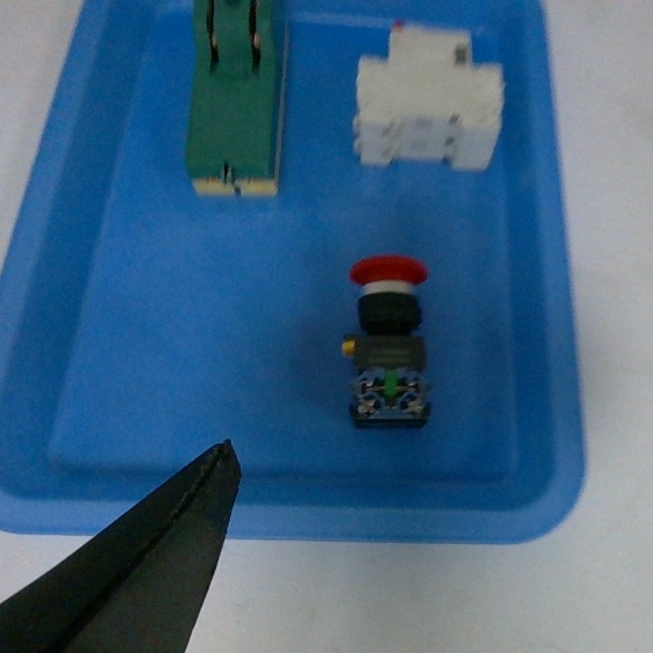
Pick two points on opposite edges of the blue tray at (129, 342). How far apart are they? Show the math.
True span ≈ 26.1 cm
Edges: (2, 272), (569, 272)
Apparent span = 569 - 2 = 567 px
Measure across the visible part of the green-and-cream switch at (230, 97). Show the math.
True span ≈ 4.6 cm
Edges: (192, 95), (282, 100)
Apparent span = √((282 - 192)² + (100 - 95)²) = 90 px
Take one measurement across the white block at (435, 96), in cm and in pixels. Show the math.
True span ≈ 7.6 cm
Edges: (357, 93), (502, 100)
Apparent span = √((502 - 357)² + (100 - 93)²) = 145 px
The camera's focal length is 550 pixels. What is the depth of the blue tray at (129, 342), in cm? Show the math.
Distance = focal length × true span / apparent span = 550 × 26.1 / 567 = 25.3 cm
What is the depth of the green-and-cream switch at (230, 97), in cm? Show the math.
Distance = focal length × true span / apparent span = 550 × 4.6 / 90 = 28.1 cm
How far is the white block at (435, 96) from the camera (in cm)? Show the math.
Distance = focal length × true span / apparent span = 550 × 7.6 / 145 = 28.8 cm
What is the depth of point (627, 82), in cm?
35.0
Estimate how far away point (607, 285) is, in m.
0.299
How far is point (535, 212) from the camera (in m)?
0.277
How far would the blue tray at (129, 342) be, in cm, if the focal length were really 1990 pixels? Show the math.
Distance = focal length × true span / apparent span = 1990 × 26.1 / 567 = 91.6 cm
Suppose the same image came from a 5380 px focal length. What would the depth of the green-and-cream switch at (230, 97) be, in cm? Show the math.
Distance = focal length × true span / apparent span = 5380 × 4.6 / 90 = 275.0 cm
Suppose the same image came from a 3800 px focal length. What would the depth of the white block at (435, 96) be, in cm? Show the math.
Distance = focal length × true span / apparent span = 3800 × 7.6 / 145 = 199.2 cm
